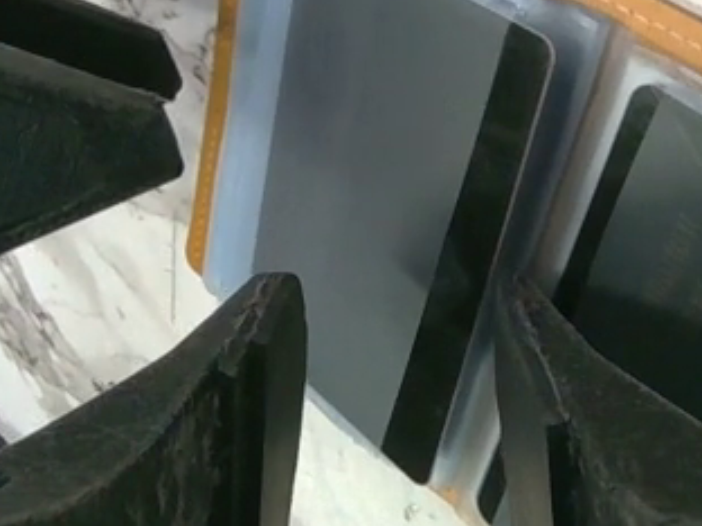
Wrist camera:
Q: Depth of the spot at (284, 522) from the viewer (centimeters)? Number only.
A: 13
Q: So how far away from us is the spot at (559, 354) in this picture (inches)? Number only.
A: 4
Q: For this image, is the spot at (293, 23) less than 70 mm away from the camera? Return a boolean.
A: false
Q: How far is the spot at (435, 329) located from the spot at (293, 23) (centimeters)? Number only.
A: 6
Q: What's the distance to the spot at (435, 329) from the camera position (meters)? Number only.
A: 0.17
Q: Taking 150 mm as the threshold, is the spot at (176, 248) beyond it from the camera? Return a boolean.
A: true
